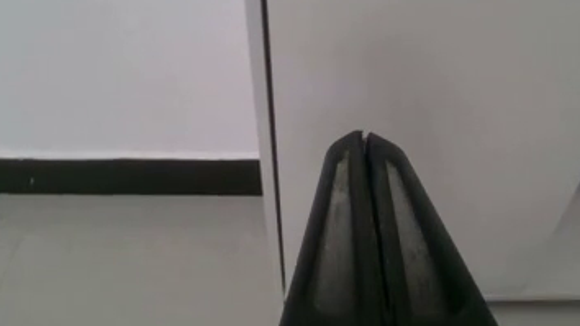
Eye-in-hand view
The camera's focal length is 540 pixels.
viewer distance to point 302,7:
30.9cm
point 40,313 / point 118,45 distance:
36.3cm
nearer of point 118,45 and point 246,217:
Point 118,45
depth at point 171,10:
63.9cm
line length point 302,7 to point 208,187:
54.8cm
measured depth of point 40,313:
71.7cm
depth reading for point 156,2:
63.4cm
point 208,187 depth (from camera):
82.6cm
